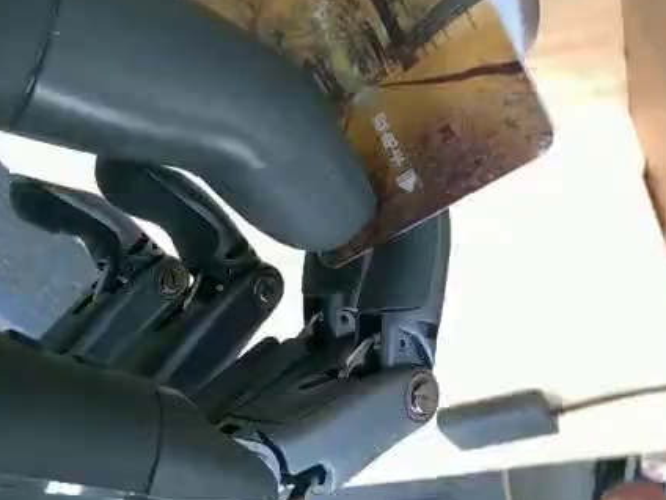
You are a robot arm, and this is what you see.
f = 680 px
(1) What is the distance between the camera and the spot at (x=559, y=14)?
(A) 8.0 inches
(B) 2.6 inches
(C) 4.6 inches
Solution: A
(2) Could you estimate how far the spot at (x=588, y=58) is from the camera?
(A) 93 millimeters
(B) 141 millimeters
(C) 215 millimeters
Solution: C
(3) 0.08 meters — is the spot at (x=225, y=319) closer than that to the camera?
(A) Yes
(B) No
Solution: B
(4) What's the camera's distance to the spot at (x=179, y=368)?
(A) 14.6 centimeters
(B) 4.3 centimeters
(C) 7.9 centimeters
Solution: A
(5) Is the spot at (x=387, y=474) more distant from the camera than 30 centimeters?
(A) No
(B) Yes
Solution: B
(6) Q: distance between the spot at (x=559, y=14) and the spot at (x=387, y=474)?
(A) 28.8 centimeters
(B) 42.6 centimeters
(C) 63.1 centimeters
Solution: B
